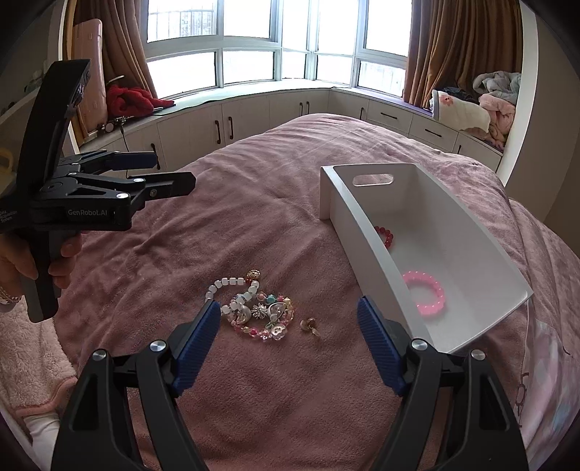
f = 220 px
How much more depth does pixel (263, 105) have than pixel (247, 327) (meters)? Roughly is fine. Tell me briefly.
The camera's distance to pixel (263, 105) is greater than its distance to pixel (247, 327) by 0.88 m.

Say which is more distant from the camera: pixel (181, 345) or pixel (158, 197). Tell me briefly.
Depth comparison of pixel (181, 345) and pixel (158, 197): the farther is pixel (158, 197).

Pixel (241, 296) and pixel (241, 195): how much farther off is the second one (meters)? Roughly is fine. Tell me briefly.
The additional distance from the camera to pixel (241, 195), beyond pixel (241, 296), is 0.14 m.

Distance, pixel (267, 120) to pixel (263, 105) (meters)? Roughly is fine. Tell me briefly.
The actual distance between pixel (267, 120) and pixel (263, 105) is close to 0.11 m.

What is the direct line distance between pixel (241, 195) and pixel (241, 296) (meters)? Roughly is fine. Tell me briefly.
The 3D distance between pixel (241, 195) and pixel (241, 296) comes to 0.21 m.

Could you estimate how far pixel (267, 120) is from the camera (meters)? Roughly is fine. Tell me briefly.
The camera sees pixel (267, 120) at a depth of 1.21 m.

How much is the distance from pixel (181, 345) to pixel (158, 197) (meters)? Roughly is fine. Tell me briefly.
The straight-line distance between pixel (181, 345) and pixel (158, 197) is 0.10 m.

